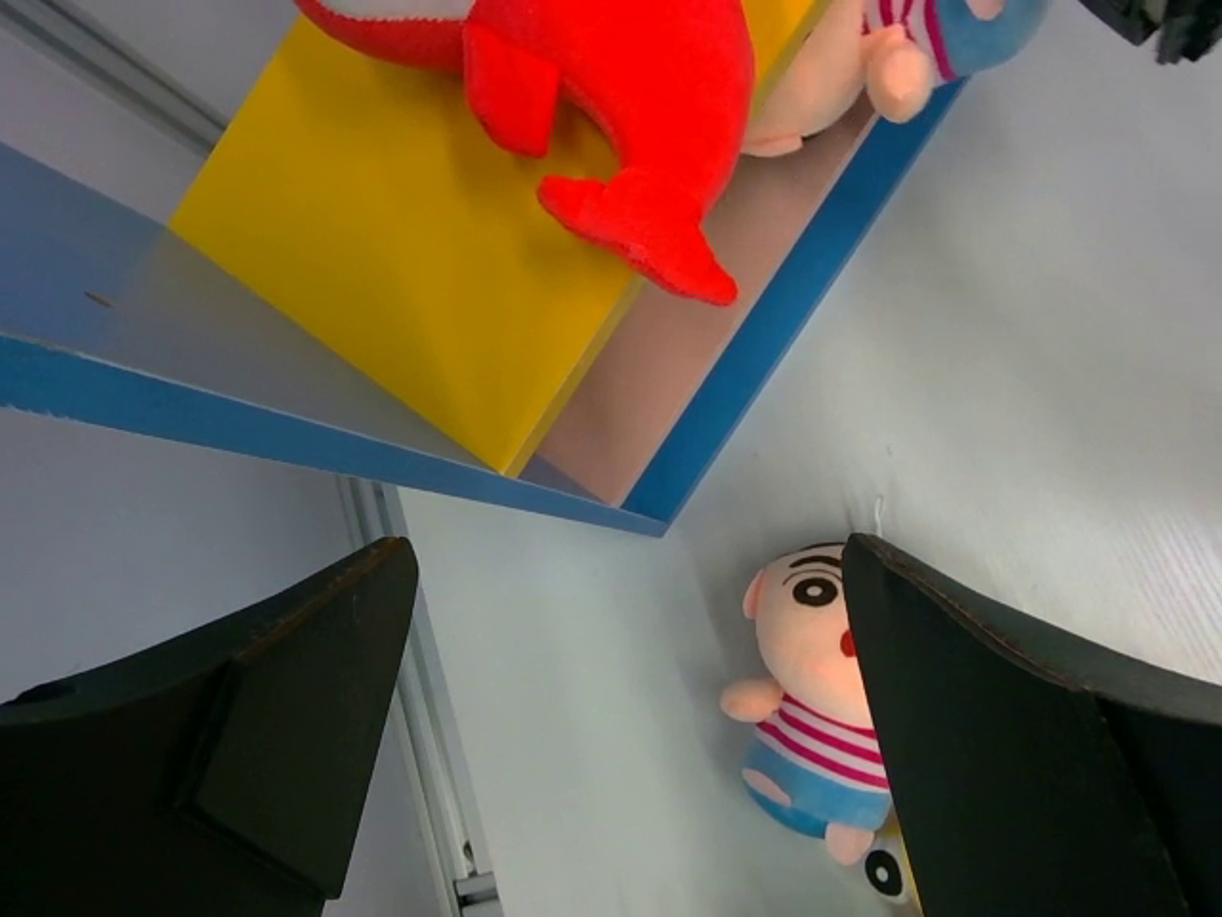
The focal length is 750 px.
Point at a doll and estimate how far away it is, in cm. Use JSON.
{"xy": [812, 772], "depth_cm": 40.5}
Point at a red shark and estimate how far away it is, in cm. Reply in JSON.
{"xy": [659, 71], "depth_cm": 22.0}
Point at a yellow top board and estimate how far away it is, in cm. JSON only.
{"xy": [354, 195], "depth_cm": 29.5}
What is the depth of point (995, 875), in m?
0.086
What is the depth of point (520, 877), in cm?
51.5
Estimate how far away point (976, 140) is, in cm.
50.1
